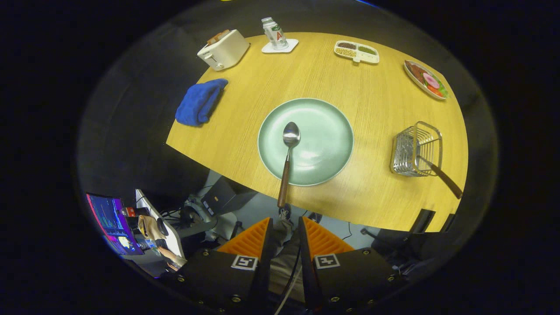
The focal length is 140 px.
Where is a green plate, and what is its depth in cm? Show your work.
Position in the image: (321, 152)
Edges: (257, 141), (353, 141)
Span in the image = 353 - 257 = 96 px
Real span ~ 21.1 cm
Depth = focal length * real span / span in the image = 140 * 21.1 / 96 = 30.8 cm
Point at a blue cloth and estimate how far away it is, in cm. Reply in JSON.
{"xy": [193, 113], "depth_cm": 35.1}
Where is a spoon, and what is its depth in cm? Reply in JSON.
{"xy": [290, 137], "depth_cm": 31.4}
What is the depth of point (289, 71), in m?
0.362
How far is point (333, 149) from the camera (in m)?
0.291
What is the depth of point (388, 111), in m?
0.263
